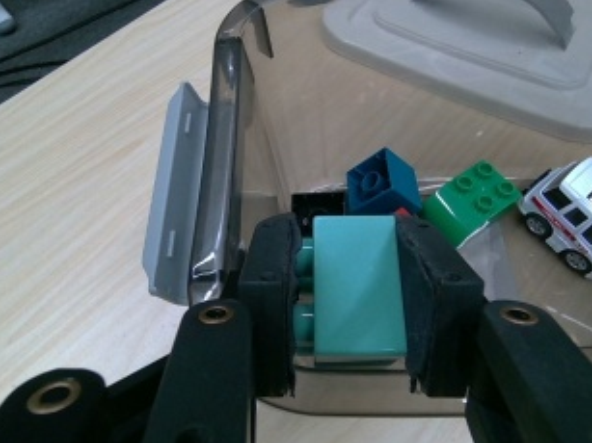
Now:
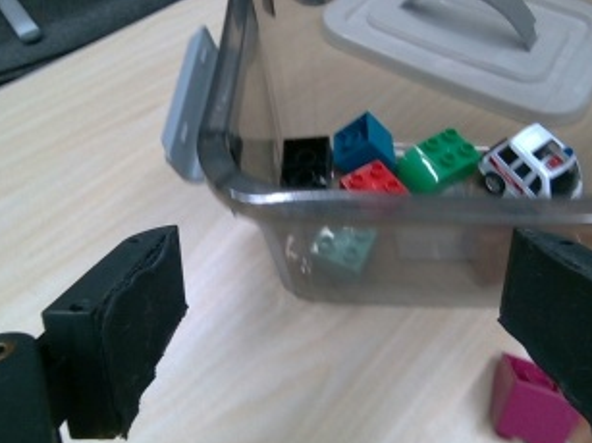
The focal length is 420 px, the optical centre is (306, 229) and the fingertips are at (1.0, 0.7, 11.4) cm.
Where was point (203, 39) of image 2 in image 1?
[186, 100]
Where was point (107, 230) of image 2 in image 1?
[94, 304]
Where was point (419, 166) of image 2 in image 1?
[449, 212]
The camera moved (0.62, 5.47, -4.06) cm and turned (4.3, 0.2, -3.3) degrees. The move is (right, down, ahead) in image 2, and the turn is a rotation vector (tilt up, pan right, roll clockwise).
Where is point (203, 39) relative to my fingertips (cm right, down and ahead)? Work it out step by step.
In image 1: (186, 100)
Lens distortion: small
With the camera's turn undone = (186, 100) rotated by (-4.3, -0.2, 3.3) degrees = (193, 127)
Parallax in y = 127 - 39 = 88 px
Pixels from centre = 127 - 229 = -102 px
Depth = (focal length × move down - pixels from centre × move ahead) / parallax = (420 × 5.47 - (-102) × (-4.06)) / 88 = (2297.4 - 414.12) / 88 = 1883.28 / 88 = 21.4 cm
Right of the camera = (x - centre x) × depth / focal length = (203 - 306) × 21.4 / 420 = -5.2 cm
Down from the camera = (y - centre y) × depth / focal length = (39 - 229) × 21.4 / 420 = -9.7 cm
From the fingertips = (right, down, depth) - fingertips = (-5.2, -9.7, 21.4) - (1.0, 0.7, 11.4) = (-6.2, -10.4, 10.0) cm
Between the fingers? no
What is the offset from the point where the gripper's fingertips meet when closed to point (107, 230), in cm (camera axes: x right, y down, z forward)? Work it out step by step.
In image 1: (94, 304)
Lens distortion: small
With the camera's turn undone = (94, 304) rotated by (-4.3, -0.2, 3.3) degrees = (84, 324)
Parallax in y = 324 - 230 = 94 px
Pixels from centre = 324 - 229 = 95 px
Depth = (focal length × move down - pixels from centre × move ahead) / parallax = (420 × 5.47 - 95 × (-4.06)) / 94 = (2297.4 - (-385.7)) / 94 = 2683.1 / 94 = 28.5 cm
Right of the camera ≈ -13.7 cm
Down from the camera ≈ 0.0 cm
From the fingertips = (right, down, depth) - fingertips = (-13.7, 0.0, 28.5) - (1.0, 0.7, 11.4) = (-14.7, -0.7, 17.1) cm
Between the fingers? no
